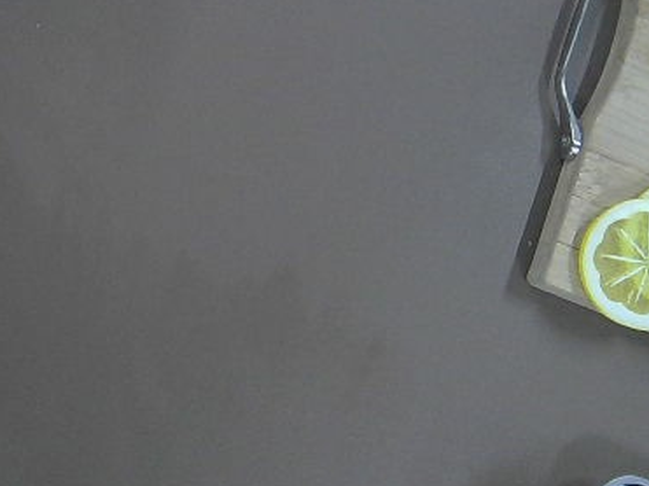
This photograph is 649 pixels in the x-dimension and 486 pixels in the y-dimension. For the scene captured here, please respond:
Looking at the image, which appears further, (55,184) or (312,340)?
(312,340)

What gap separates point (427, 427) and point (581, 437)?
2.91 inches

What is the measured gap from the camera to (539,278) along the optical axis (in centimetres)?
37.4

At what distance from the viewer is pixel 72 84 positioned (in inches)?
13.40

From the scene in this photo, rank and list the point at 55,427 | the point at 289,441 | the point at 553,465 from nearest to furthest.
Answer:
the point at 55,427 < the point at 289,441 < the point at 553,465

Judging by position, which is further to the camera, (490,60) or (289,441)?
(490,60)

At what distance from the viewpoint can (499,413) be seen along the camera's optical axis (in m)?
0.379

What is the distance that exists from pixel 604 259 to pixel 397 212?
0.091 meters

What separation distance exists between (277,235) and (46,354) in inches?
4.36

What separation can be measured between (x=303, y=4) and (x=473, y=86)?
88mm

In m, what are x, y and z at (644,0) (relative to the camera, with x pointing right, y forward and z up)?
(0.150, 0.395, 0.114)

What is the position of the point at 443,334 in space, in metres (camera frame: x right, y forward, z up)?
(0.053, 0.375, -0.041)

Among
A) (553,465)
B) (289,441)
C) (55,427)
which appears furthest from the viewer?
(553,465)

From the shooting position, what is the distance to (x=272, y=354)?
1.167ft

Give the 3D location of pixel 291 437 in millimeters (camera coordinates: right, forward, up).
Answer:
(-15, 356, -85)

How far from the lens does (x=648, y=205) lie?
1.225ft

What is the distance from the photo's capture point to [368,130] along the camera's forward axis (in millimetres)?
371

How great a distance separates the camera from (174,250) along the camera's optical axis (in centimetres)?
34.8

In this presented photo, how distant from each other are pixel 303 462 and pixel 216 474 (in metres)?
0.038

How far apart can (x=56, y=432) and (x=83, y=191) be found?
102mm

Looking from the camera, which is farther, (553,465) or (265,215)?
(553,465)

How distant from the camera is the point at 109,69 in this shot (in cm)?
34.5

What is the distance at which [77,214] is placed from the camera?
338 mm
